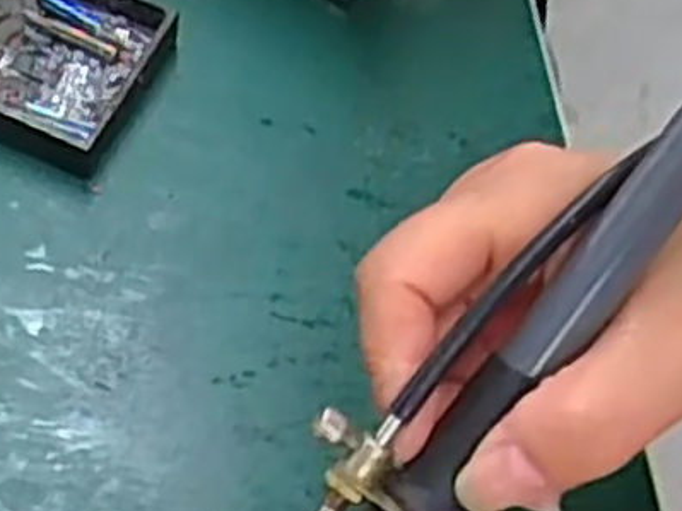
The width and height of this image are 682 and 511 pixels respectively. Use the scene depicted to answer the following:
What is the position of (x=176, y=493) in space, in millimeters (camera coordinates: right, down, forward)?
(-49, 71, 348)

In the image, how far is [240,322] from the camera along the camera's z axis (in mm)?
387

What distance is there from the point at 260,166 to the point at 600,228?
0.19 m

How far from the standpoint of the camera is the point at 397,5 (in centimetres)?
48.0

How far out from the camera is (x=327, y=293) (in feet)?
1.31

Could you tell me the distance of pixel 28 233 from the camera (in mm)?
388

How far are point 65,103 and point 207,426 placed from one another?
0.433 ft

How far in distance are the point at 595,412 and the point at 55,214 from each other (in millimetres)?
211

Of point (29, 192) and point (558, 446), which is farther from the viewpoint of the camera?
point (29, 192)

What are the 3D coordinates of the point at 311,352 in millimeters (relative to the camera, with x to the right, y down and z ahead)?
(-10, 32, 386)

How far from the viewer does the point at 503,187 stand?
0.27 m

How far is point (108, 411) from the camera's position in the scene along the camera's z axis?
0.36 metres

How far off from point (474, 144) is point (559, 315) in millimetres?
200

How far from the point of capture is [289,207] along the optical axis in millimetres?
421

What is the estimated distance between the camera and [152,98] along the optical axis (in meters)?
0.43

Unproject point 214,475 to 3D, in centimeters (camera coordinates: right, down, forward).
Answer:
(-3.8, 6.7, 35.4)

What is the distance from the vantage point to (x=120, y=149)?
1.349ft

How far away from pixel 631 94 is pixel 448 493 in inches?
55.02

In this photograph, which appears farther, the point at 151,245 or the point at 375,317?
the point at 151,245
